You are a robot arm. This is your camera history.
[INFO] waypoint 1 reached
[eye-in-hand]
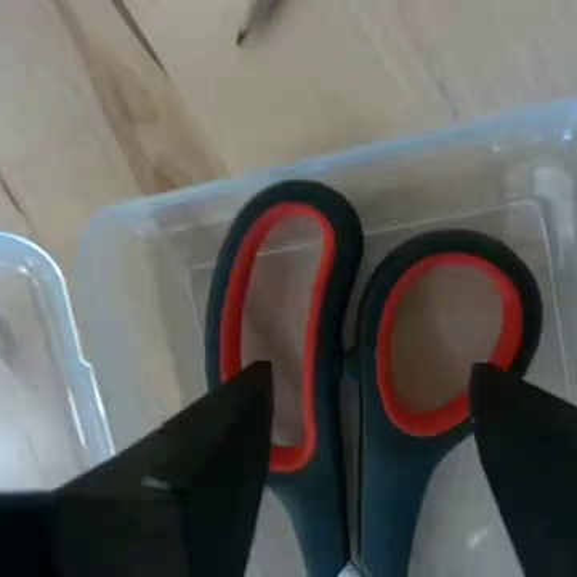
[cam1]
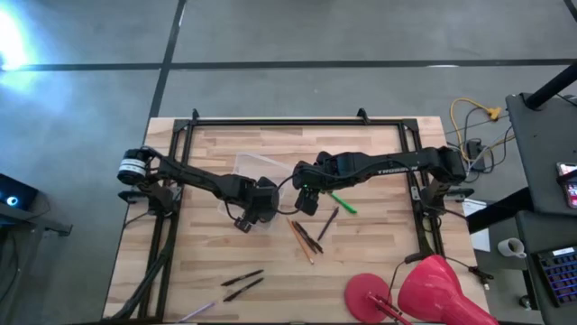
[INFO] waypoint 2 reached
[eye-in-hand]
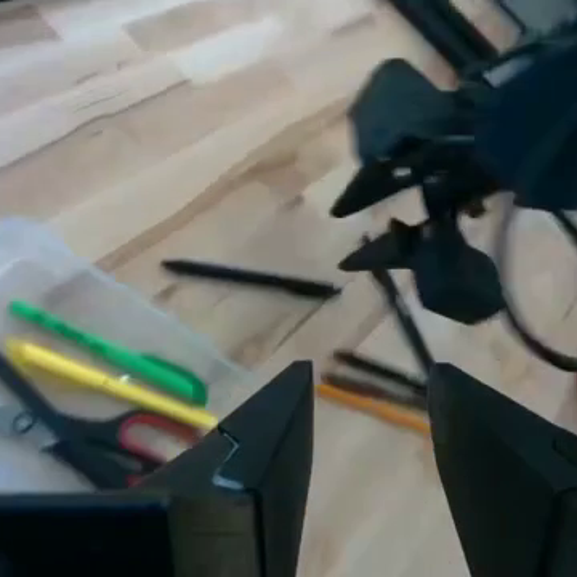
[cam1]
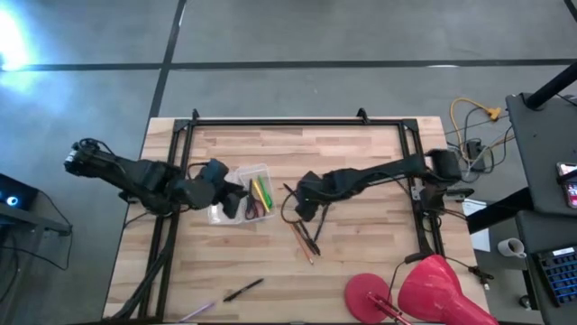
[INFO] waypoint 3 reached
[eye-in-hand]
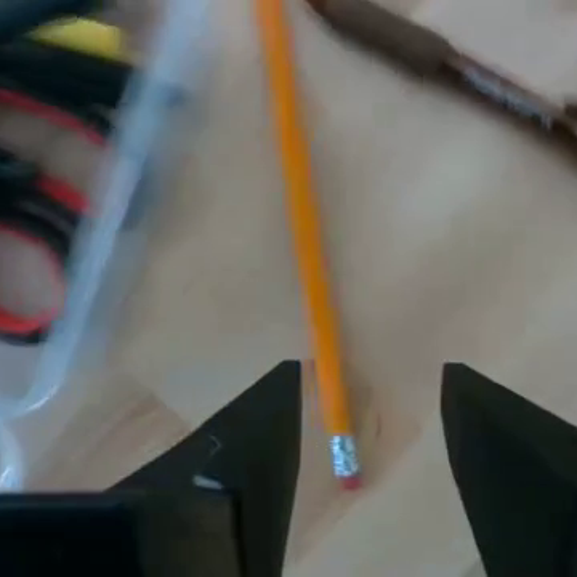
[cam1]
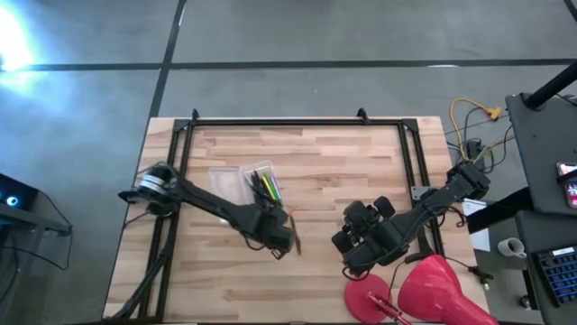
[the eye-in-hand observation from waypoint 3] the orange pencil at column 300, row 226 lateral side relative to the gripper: left
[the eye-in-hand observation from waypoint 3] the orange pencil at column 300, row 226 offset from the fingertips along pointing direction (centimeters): 6
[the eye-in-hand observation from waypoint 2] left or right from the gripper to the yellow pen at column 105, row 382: left
